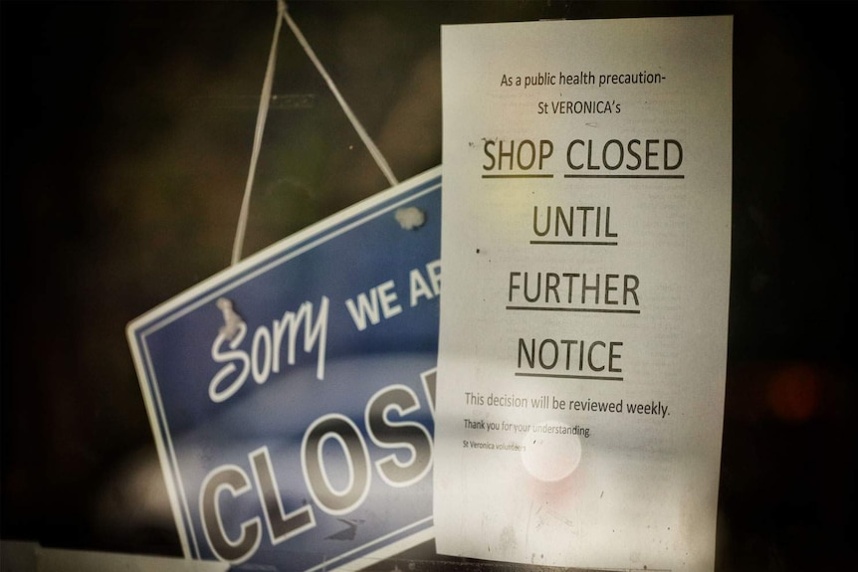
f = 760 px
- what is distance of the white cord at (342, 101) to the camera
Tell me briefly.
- 449mm from the camera.
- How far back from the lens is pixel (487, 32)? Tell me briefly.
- About 438mm from the camera.
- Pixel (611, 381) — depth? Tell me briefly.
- Around 433mm.
